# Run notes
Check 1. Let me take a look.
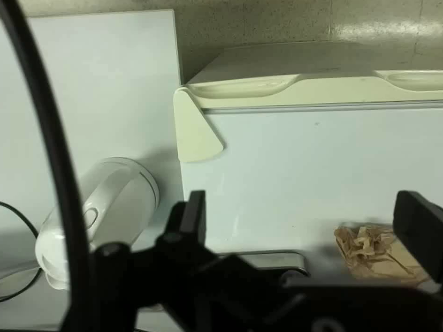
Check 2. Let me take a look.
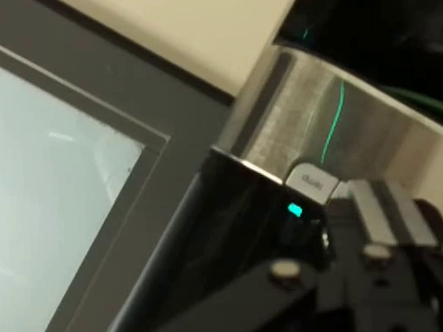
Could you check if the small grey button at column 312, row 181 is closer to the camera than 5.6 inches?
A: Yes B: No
B
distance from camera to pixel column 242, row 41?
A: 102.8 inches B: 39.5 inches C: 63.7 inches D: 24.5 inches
D
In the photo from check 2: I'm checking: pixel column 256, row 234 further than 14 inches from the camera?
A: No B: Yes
A
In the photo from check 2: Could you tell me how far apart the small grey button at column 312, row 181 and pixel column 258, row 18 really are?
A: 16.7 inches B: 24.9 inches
A
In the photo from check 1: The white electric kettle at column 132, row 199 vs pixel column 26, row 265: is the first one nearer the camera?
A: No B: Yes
B
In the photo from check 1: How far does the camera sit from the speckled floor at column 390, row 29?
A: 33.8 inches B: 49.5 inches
B
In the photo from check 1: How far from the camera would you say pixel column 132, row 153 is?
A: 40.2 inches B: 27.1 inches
B
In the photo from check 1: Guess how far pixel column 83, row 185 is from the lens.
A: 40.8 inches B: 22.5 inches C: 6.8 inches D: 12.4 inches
B
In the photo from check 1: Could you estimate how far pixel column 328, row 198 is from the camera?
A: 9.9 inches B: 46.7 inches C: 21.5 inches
C
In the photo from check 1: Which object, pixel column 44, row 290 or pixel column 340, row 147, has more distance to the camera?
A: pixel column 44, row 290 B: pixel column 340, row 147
A
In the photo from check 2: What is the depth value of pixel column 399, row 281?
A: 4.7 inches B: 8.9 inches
A
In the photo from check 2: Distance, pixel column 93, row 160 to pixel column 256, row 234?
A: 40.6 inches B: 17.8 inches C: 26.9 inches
B
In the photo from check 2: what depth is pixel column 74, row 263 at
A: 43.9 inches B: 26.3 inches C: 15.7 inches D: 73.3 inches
B
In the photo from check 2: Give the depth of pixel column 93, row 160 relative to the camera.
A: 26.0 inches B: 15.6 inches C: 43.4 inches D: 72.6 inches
A
